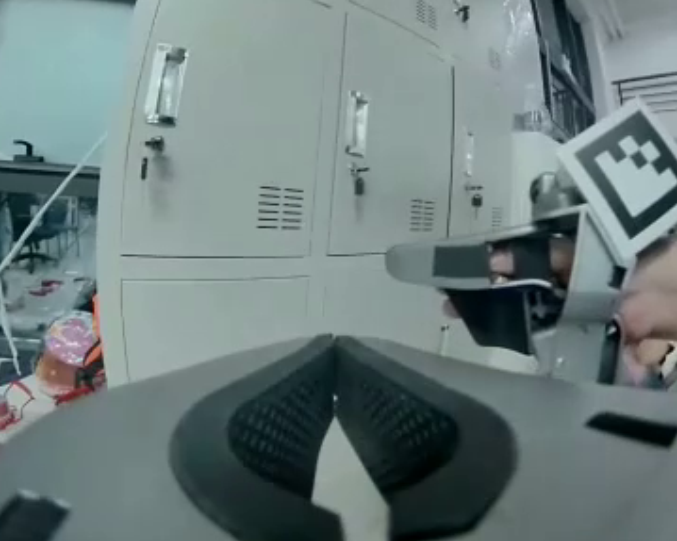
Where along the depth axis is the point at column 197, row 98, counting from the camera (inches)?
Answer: About 11.6 in
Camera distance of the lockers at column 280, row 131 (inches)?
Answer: About 14.2 in
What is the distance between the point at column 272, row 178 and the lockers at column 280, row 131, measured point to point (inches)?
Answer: About 2.7 in
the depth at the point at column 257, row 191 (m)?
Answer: About 0.369 m
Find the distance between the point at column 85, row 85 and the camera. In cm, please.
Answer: About 66.2 cm
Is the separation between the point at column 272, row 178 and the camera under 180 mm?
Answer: No
